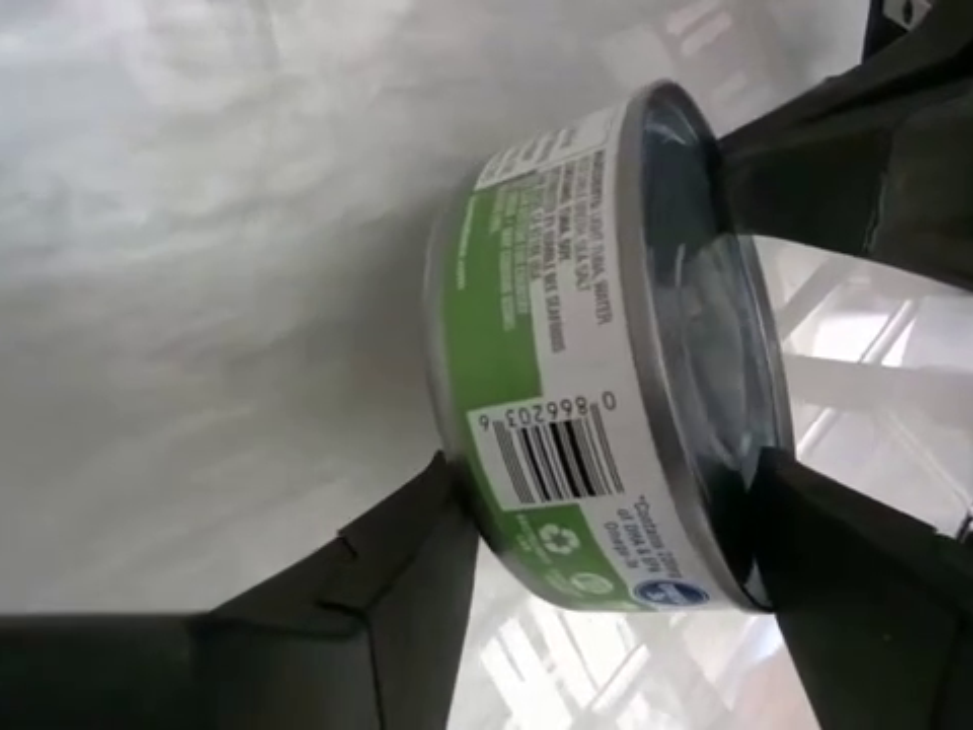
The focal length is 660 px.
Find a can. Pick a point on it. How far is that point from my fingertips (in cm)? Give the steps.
Where the fingertips would meet: at (612, 485), depth ≈ 11.0 cm
Can: at (607, 368), depth ≈ 8.0 cm
Forward = object depth − fingertip depth = 8.0 − 11.0 = -3.0 cm
Right of the fingertips ≈ -0.3 cm
Down from the fingertips ≈ -1.9 cm
Straight-line distance = √(forward² + right² + down²) = √((-3.0)² + (-0.3)² + (-1.9)²) = 3.6 cm
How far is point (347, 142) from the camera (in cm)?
10.5
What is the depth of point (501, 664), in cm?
14.3
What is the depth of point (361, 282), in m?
0.11
